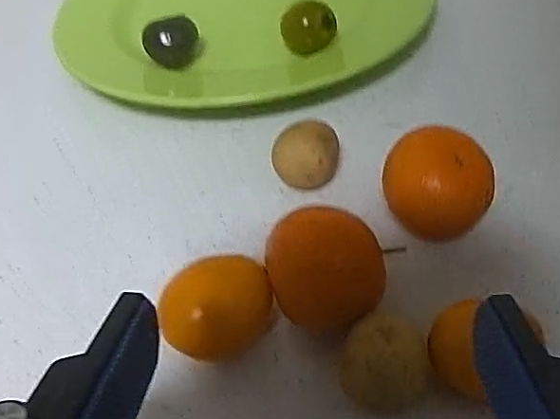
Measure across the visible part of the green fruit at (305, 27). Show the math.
Real size ≈ 2.8 cm
Endpoints: (281, 37), (334, 16)
Apparent size = √((334 - 281)² + (37 - 16)²) = 57 px
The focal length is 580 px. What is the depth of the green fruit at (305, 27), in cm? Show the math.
Distance from the camera = focal length · real size / apparent size = 580 · 2.8 / 57 = 28.5 cm
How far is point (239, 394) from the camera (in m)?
0.17
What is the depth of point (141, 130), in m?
0.26
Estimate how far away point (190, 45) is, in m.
0.28
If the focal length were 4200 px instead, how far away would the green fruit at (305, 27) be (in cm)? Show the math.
Distance from the camera = focal length · real size / apparent size = 4200 · 2.8 / 57 = 206.3 cm
